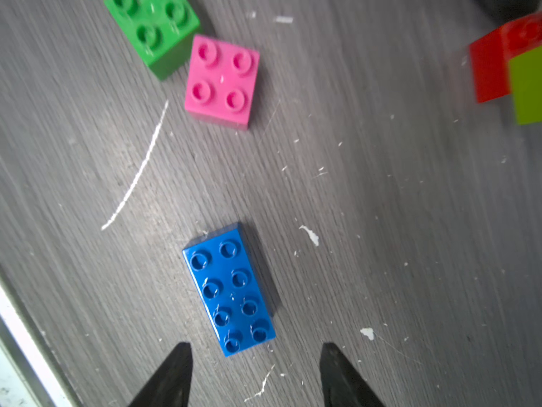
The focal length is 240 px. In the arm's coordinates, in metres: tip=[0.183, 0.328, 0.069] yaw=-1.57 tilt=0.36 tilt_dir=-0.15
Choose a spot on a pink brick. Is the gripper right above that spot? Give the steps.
Pink brick: at (223, 69)
Going straight down, the gripper lands at: (262, 307)
Error right in the image ~ -0.020 m
Error up in the image ~ 0.112 m
Image right, in the arm's axes = (cos(yaw), sin(yaw)) = (cos(-1.57), sin(-1.57)) = (0.001, -1.000)
Image up, in the arm's axes = (-sin(yaw), cos(yaw)) = (1.000, 0.001)
Move = error right * image right + error up * image up = -0.020 * (0.001, -1.000) + 0.112 * (1.000, 0.001) = (0.112, 0.020) m
New position = tip + move = (0.183, 0.328) + (0.112, 0.020) = (0.295, 0.348) m
Length of the move = sqrt(0.112**2 + 0.020**2) = 0.114 m
Lined up (within 0.02 m)? 0.114 >= 0.02, so no
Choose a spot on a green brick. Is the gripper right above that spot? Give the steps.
Green brick: at (159, 24)
Going straight down, the gripper lands at: (262, 307)
Error right in the image ~ -0.048 m
Error up in the image ~ 0.129 m
Image right, in the arm's axes = (cos(yaw), sin(yaw)) = (cos(-1.57), sin(-1.57)) = (0.001, -1.000)
Image up, in the arm's axes = (-sin(yaw), cos(yaw)) = (1.000, 0.001)
Move = error right * image right + error up * image up = -0.048 * (0.001, -1.000) + 0.129 * (1.000, 0.001) = (0.129, 0.048) m
New position = tip + move = (0.183, 0.328) + (0.129, 0.048) = (0.312, 0.376) m
Length of the move = sqrt(0.129**2 + 0.048**2) = 0.138 m
Lined up (within 0.02 m)? 0.138 >= 0.02, so no
